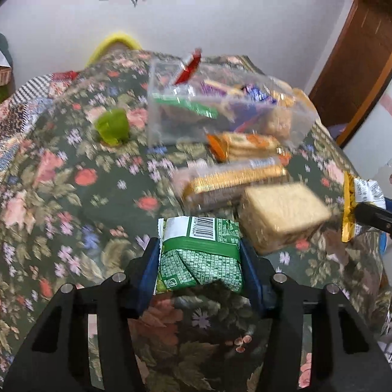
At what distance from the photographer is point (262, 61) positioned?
1336 mm

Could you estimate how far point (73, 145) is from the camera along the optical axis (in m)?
0.21

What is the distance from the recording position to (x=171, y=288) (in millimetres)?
95

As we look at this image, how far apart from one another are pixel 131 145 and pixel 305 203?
0.22 metres

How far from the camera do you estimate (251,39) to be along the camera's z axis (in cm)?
110.5

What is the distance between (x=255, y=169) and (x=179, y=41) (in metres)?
1.43

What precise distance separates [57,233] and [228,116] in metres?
0.23

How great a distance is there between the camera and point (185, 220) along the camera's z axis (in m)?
0.12

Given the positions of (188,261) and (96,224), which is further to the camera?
(96,224)

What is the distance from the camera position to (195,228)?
0.361ft

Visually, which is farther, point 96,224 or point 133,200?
point 133,200

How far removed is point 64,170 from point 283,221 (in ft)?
0.80

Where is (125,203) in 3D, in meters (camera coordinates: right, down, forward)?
(-0.072, 0.008, 0.177)

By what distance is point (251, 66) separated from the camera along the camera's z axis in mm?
537

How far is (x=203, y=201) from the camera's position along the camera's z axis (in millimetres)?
160

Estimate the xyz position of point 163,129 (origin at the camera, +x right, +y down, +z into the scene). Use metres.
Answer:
(-0.040, -0.079, 0.211)
